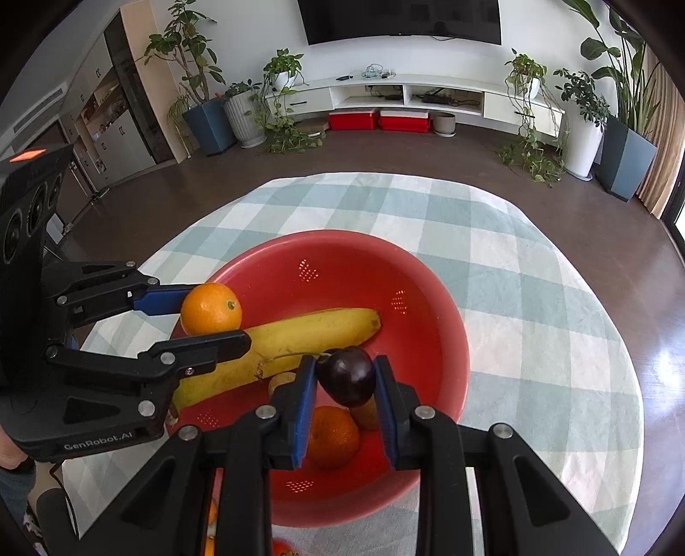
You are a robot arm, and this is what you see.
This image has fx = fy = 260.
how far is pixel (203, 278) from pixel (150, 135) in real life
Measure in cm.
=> about 323.5cm
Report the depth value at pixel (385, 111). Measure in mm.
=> about 1492mm
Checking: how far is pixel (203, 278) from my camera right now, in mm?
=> about 278mm
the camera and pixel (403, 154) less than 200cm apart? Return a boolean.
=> true
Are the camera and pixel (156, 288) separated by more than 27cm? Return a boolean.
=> false
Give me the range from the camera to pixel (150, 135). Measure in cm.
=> about 195.4cm
